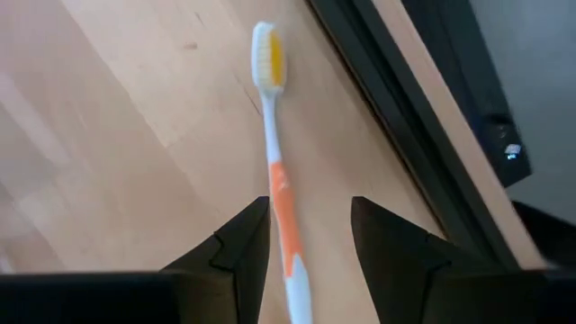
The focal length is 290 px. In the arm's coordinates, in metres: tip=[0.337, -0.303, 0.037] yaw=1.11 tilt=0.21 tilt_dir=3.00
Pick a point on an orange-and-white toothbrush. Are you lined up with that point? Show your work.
Orange-and-white toothbrush: pixel (276, 175)
Going straight down, the gripper lands at: (313, 183)
Offset right in the picture ≈ -0.018 m
Offset up in the picture ≈ 0.005 m
Picture right, in the arm's axes = (cos(yaw), sin(yaw)) = (cos(1.11), sin(1.11)) = (0.445, 0.896)
Picture up, in the arm's axes = (-sin(yaw), cos(yaw)) = (-0.896, 0.445)
Move = offset right · picture right + offset up · picture up = -0.018 · (0.445, 0.896) + 0.005 · (-0.896, 0.445) = (-0.012, -0.014) m
New position = tip + move = (0.337, -0.303) + (-0.012, -0.014) = (0.325, -0.317) m
Length of the move = √((-0.012)² + (-0.014)²) = 0.018 m
Lined up (within 0.02 m)? 0.018 < 0.02, so yes
